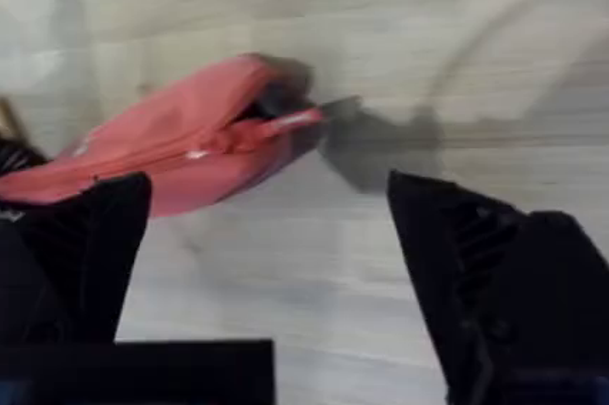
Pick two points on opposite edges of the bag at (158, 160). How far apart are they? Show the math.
Real size ≈ 7.7 cm
Edge pixels: (132, 107), (184, 212)
Size in pixels = √((184 − 132)² + (212 − 107)²) = 117 px
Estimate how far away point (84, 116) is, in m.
0.44
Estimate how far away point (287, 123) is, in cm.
29.4
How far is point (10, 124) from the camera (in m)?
0.47
